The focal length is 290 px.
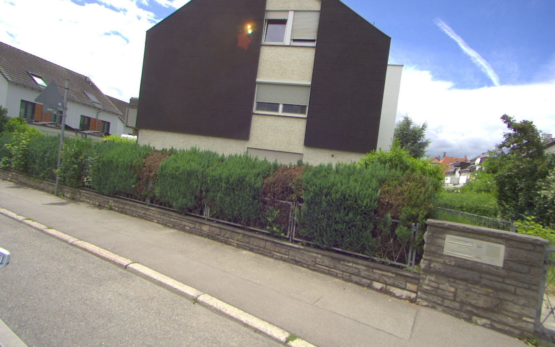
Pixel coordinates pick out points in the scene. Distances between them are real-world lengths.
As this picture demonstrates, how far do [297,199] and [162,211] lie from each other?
3521mm

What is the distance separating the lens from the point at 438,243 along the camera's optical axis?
12.6 feet

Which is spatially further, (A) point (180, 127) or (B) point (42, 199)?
(A) point (180, 127)

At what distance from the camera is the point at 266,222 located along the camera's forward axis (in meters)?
5.39

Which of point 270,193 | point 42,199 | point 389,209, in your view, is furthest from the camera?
point 42,199

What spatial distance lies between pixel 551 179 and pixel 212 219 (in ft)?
39.6

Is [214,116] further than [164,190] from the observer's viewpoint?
Yes

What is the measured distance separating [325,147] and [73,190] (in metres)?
8.47

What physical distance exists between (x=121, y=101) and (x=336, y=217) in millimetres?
54602

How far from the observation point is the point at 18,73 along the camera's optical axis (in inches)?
1044

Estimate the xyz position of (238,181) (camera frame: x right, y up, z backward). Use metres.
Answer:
(-0.81, -0.01, -5.67)

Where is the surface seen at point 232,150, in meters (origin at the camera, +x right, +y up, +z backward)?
(-1.95, 1.24, -12.08)

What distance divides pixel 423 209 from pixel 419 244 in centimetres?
48

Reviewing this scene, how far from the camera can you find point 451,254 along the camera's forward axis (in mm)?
3748

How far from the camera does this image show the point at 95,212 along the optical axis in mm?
7166

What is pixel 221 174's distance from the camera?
591 cm

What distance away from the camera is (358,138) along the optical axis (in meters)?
10.9

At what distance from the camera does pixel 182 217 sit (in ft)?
20.7

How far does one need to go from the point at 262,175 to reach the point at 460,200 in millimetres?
16158

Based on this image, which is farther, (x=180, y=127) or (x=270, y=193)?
(x=180, y=127)

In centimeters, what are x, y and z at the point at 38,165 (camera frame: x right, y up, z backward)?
(-825, 52, -982)

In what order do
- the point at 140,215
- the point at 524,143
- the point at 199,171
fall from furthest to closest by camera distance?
the point at 524,143 > the point at 140,215 > the point at 199,171

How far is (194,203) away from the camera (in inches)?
246
